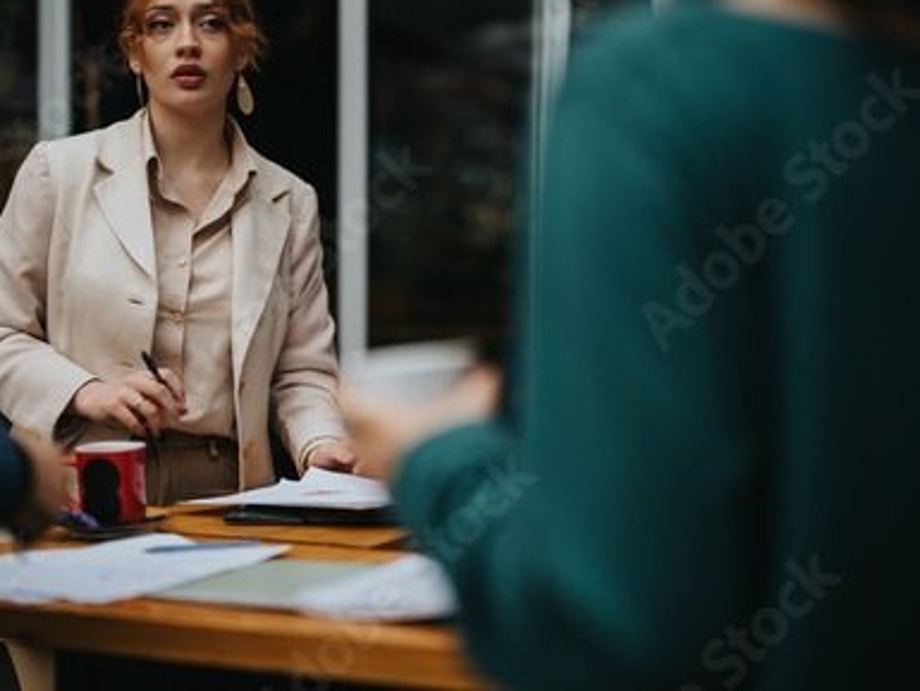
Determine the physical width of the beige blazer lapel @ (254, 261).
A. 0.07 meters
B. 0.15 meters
A. 0.07 meters
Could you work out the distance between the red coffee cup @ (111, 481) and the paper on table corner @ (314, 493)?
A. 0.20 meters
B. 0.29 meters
B. 0.29 meters
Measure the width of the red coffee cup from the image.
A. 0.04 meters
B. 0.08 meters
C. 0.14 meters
B. 0.08 meters
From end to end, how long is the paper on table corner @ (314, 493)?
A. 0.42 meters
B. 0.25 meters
B. 0.25 meters
